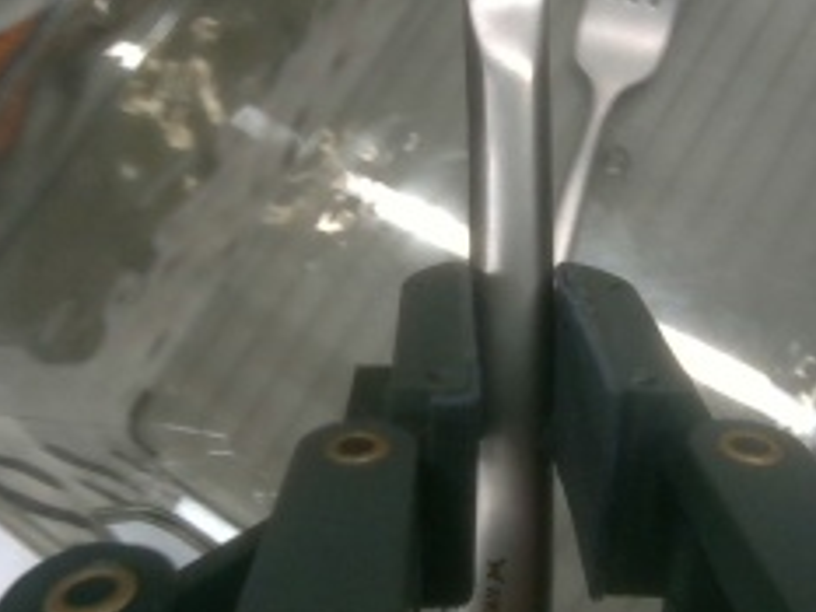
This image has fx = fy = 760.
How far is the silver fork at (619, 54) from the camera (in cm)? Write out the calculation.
Actual size: about 2.2 cm
Edges: (581, 44), (658, 65)
Size in pixels = sqrt((658 - 581)^2 + (65 - 44)^2) = 80 px
Distance from the camera = focal length * actual size / size in pixels = 760 * 2.2 / 80 = 20.9 cm
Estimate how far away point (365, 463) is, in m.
0.066
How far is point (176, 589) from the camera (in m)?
0.058
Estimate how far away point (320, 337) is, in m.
0.199
